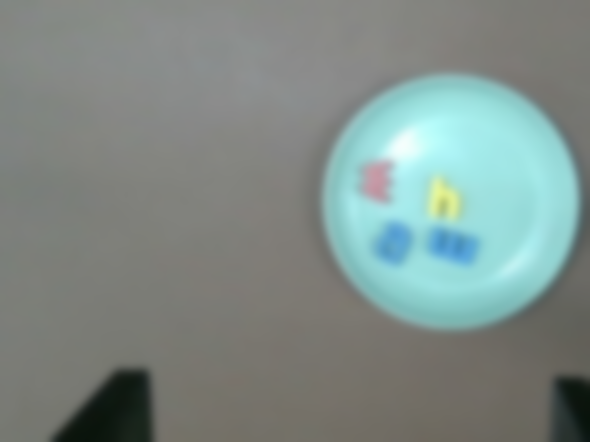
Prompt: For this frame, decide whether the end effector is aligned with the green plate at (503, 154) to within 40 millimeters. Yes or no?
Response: no

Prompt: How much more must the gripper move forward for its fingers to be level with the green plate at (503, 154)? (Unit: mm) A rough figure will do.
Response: 390 millimeters

